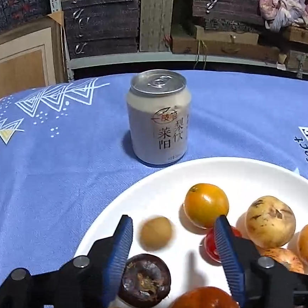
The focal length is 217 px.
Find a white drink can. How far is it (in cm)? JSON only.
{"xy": [159, 119], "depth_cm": 19.4}
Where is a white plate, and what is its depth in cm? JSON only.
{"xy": [246, 175], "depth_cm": 20.1}
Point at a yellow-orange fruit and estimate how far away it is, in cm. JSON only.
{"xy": [206, 205], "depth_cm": 16.4}
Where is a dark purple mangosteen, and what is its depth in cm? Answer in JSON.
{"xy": [145, 280], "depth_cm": 13.3}
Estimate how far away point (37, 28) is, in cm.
74.9
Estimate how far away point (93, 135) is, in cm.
27.3
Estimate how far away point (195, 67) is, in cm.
110.2
